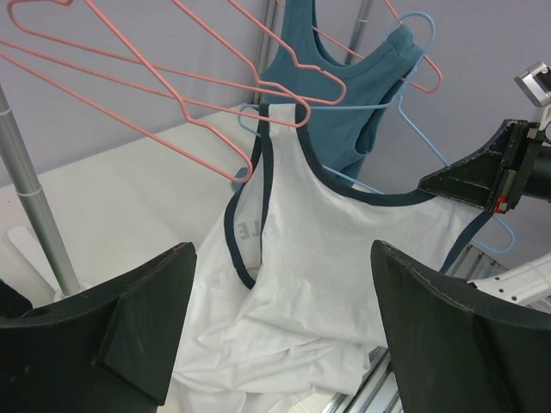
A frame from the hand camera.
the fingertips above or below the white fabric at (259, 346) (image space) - above
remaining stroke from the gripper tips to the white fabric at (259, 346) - 84 millimeters
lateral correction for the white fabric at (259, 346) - left
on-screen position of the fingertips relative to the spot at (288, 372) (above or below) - above
